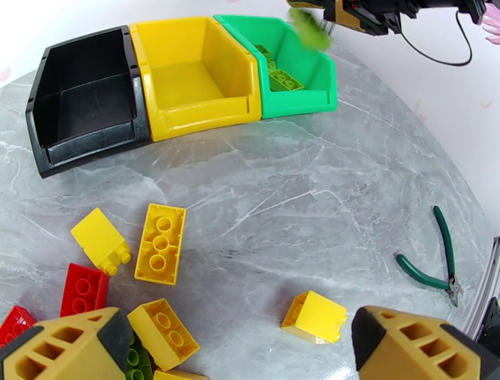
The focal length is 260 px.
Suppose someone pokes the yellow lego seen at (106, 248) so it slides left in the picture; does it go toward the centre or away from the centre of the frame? away from the centre
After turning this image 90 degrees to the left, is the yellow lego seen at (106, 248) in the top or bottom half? bottom
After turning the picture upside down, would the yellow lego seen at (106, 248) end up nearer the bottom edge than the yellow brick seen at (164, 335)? yes
